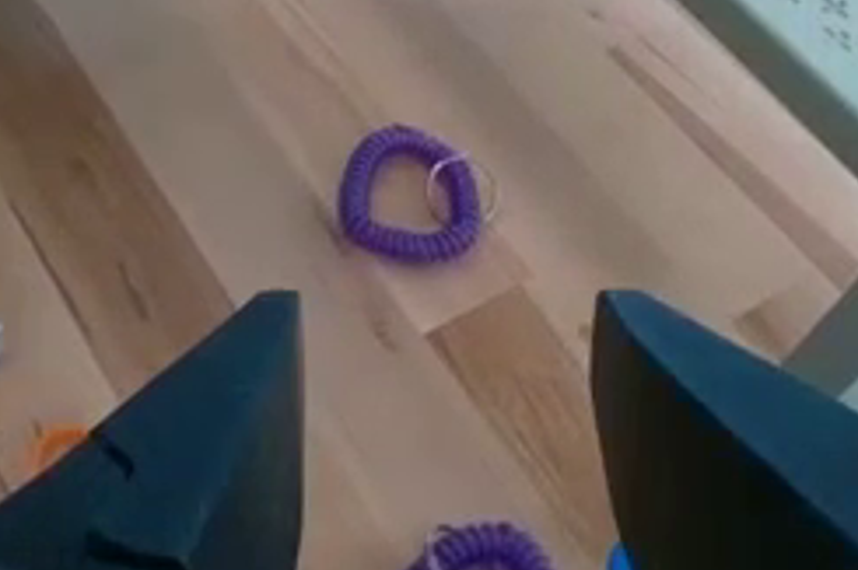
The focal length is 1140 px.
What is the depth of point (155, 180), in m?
0.364
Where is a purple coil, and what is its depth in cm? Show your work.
Pixel: (397, 141)
Edge pixels: (343, 174), (482, 220)
Size in pixels = sqrt((482 - 343)**2 + (220 - 174)**2) = 146 px
Real size ~ 4.8 cm
Distance = focal length * real size / size in pixels = 1140 * 4.8 / 146 = 37.5 cm
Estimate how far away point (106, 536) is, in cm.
6.1
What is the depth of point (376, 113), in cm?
39.7
